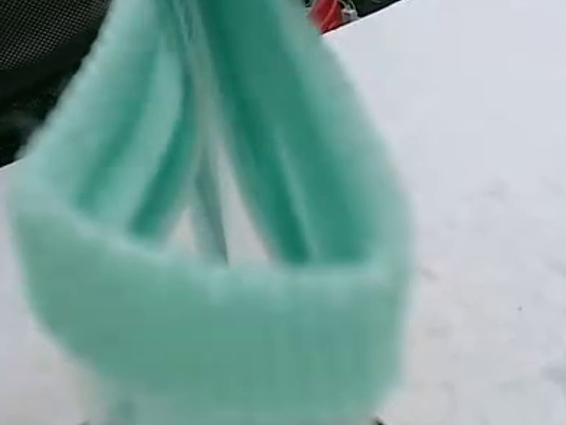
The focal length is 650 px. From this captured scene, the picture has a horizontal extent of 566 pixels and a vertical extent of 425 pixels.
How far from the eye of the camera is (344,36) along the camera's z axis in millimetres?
550

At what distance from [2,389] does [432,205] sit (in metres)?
0.247

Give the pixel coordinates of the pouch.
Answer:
[218,252]

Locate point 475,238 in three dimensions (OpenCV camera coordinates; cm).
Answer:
(10.1, 1.4, 34.4)

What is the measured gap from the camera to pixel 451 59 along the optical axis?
48.9 centimetres

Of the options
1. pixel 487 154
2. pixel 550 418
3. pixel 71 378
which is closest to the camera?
pixel 550 418

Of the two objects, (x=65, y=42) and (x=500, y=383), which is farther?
(x=65, y=42)

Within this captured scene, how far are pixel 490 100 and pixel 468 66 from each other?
48 mm

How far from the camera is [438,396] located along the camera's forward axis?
276 mm

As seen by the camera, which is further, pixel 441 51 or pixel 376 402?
pixel 441 51

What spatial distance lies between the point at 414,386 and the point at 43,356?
0.609 ft

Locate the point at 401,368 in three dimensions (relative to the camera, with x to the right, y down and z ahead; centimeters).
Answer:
(5.1, 6.7, 28.1)

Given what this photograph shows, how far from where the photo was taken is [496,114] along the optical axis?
1.401 ft

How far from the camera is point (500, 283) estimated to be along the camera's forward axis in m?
0.318

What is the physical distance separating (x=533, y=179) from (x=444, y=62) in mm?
150

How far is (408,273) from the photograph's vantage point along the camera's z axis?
12.70 inches

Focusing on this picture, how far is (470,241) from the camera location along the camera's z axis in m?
0.343

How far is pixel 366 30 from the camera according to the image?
0.549 meters
